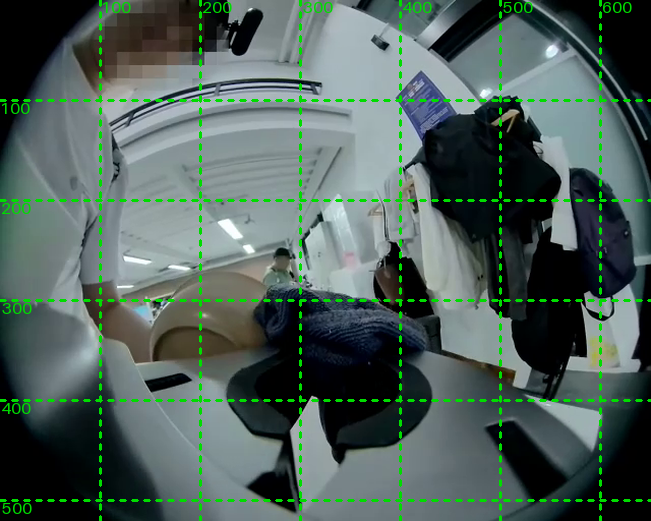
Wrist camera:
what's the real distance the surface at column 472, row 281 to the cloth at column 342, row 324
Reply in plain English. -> The estimated distance from the cloth at column 342, row 324 to the surface at column 472, row 281 is 83.2 cm.
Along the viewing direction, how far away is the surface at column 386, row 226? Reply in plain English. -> The z-distance from the camera to the surface at column 386, row 226 is 93.6 cm.
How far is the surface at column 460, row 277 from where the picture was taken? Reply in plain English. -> The distance from the camera to the surface at column 460, row 277 is 55.5 cm.
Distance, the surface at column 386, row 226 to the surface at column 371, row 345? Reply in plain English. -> The real-world distance between the surface at column 386, row 226 and the surface at column 371, row 345 is approximately 95.0 cm.
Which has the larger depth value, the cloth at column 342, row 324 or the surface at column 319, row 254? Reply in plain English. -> Between the cloth at column 342, row 324 and the surface at column 319, row 254, the greater distance from the camera belongs to the surface at column 319, row 254.
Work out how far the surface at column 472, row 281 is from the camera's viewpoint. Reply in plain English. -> Relative to the camera, the surface at column 472, row 281 sits at a depth of 58.2 cm.
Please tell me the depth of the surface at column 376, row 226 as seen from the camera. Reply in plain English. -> Along the camera's viewing axis, the surface at column 376, row 226 is 104.1 cm out.
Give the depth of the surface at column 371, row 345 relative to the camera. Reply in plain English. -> The surface at column 371, row 345 is at a depth of 7.6 cm.
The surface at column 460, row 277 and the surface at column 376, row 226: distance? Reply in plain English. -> The actual distance between the surface at column 460, row 277 and the surface at column 376, row 226 is close to 62.5 cm.
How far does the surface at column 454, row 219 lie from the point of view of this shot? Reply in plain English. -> The estimated depth of the surface at column 454, row 219 from the camera is 50.1 cm.
